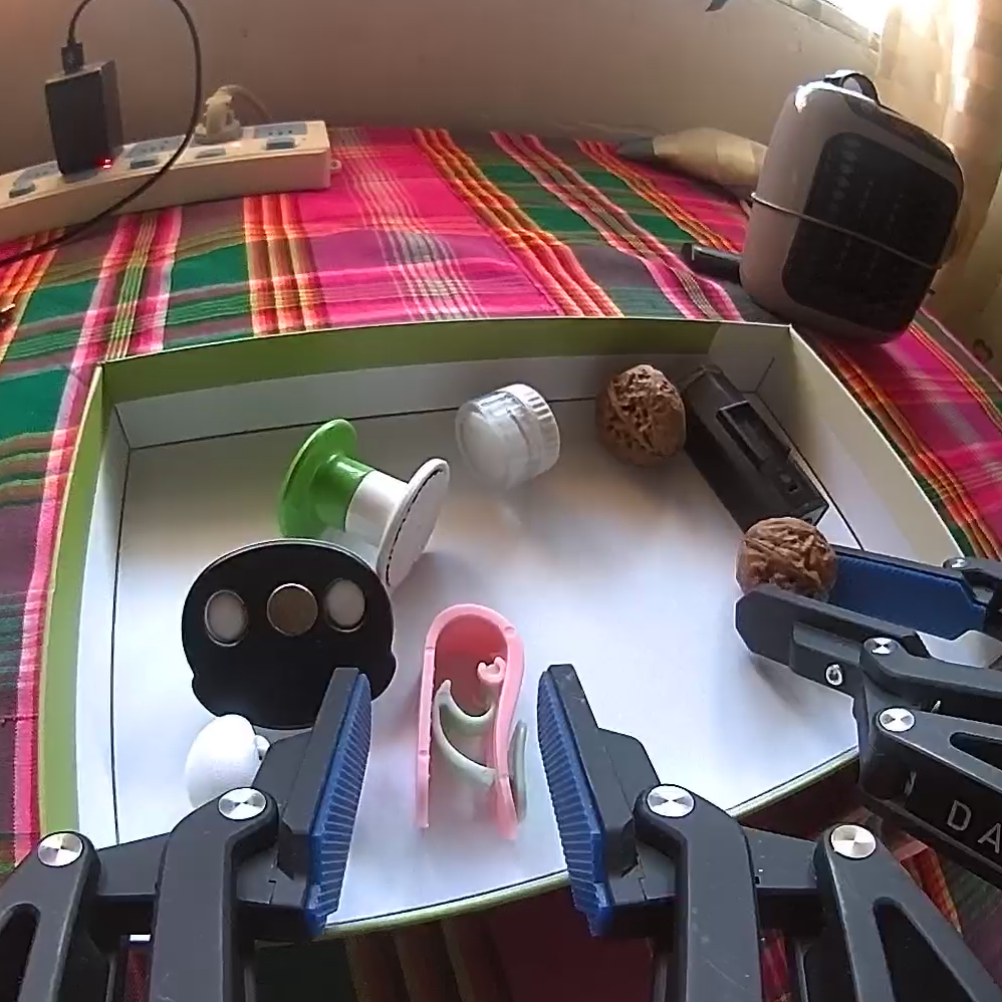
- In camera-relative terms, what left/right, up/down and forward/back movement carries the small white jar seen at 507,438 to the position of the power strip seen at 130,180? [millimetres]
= 197 to the left / 173 up / 113 forward
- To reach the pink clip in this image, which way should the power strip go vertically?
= down
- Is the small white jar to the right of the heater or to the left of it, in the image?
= left
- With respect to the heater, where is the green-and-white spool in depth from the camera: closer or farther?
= closer
